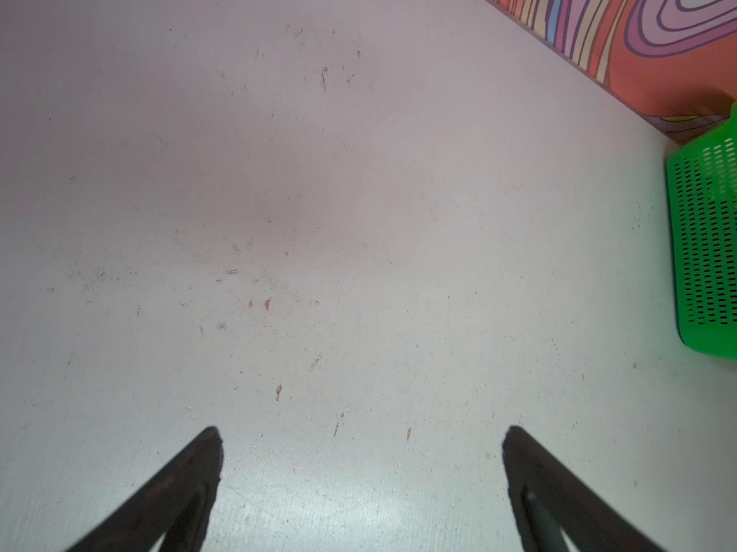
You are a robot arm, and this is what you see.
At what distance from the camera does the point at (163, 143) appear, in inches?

It's 8.8 in away.

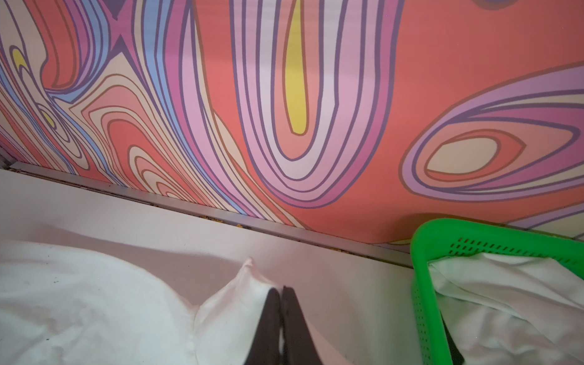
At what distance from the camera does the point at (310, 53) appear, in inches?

It's 8.6 in away.

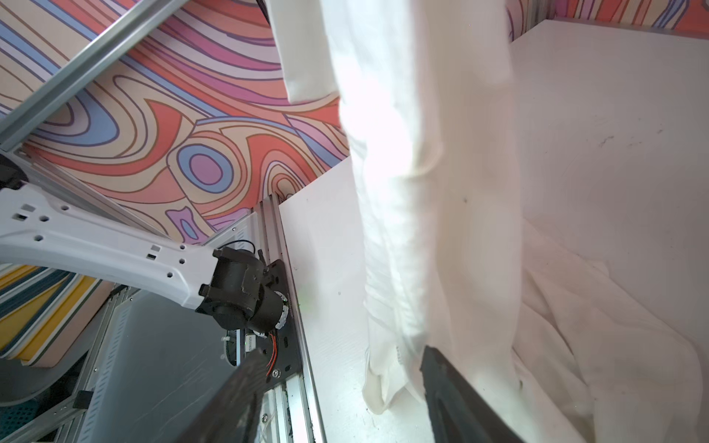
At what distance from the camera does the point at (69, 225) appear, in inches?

It's 9.7 in away.

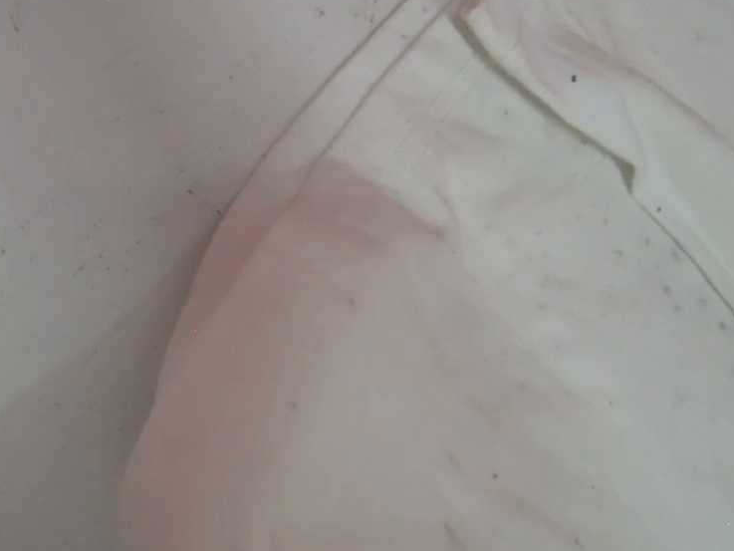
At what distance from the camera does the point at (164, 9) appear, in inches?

It's 6.5 in away.

